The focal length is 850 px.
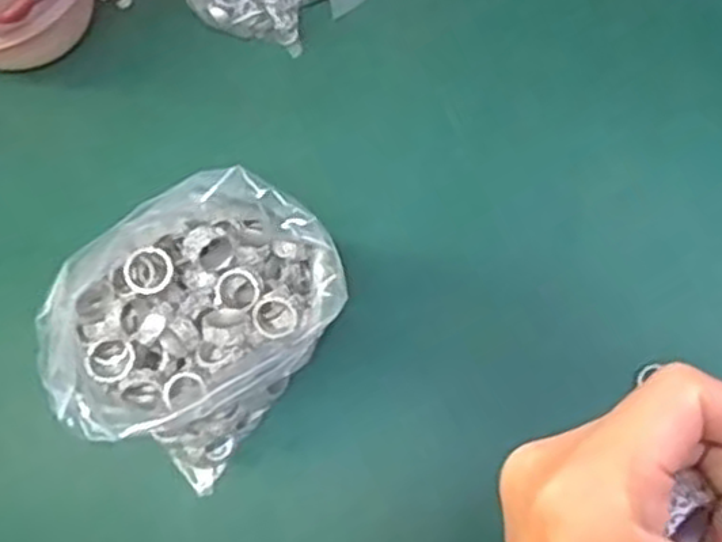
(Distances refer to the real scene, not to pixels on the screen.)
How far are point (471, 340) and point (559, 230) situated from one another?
10.8cm

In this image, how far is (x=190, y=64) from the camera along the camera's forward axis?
71.4 cm

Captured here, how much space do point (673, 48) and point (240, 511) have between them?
0.490 metres

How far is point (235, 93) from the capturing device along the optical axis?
70.3 cm

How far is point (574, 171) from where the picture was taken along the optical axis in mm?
665

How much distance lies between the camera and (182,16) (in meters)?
0.725

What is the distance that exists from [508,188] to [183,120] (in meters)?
0.265

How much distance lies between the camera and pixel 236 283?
534 mm

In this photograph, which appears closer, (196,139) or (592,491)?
(592,491)

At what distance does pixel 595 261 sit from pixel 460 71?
0.193 metres

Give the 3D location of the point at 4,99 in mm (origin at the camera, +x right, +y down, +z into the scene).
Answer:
(-281, -141, 724)

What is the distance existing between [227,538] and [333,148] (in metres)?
0.286

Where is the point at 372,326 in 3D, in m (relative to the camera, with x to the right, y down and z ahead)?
(0.011, 0.039, 0.652)

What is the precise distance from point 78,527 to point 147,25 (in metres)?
0.388

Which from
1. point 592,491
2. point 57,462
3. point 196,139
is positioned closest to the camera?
point 592,491

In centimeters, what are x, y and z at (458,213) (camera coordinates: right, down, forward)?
(7.7, -4.5, 65.9)

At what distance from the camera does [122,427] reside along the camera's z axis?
479mm

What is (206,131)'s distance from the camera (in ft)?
2.281

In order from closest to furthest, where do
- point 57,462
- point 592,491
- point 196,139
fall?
point 592,491 < point 57,462 < point 196,139

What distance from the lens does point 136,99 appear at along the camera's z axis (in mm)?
713

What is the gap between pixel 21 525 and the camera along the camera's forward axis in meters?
0.629

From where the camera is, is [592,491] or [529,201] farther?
[529,201]

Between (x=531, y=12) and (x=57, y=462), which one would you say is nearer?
(x=57, y=462)
